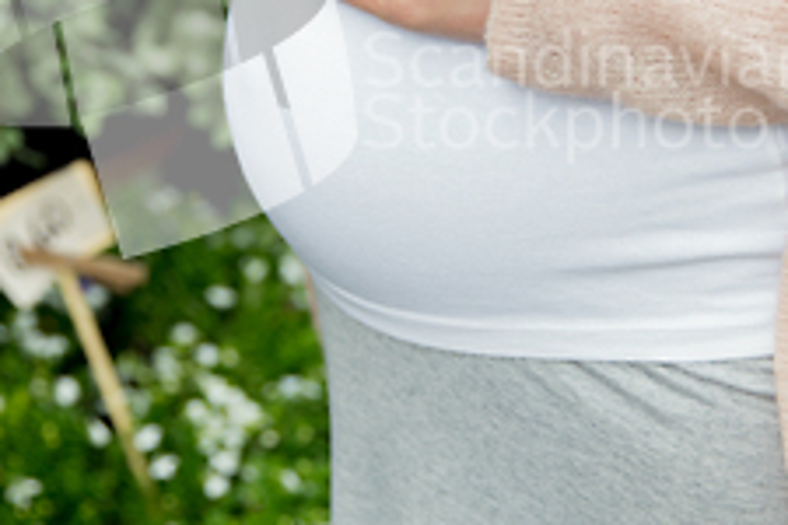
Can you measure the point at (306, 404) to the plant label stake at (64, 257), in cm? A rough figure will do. 23 cm
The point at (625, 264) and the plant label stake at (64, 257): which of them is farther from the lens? the plant label stake at (64, 257)
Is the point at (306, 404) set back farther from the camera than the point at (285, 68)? yes
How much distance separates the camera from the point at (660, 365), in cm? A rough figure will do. 81 cm
